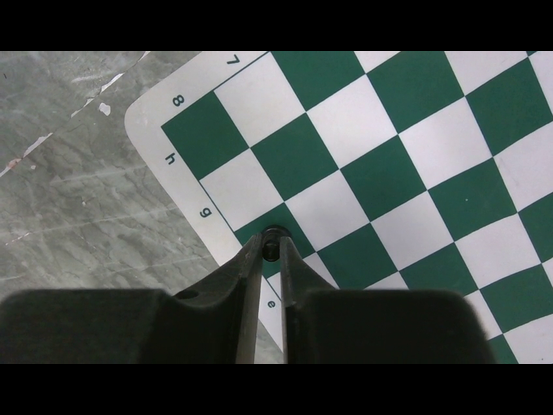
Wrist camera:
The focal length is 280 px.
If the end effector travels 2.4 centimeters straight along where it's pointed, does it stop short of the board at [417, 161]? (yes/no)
yes

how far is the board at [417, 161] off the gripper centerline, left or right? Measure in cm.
right 8.3

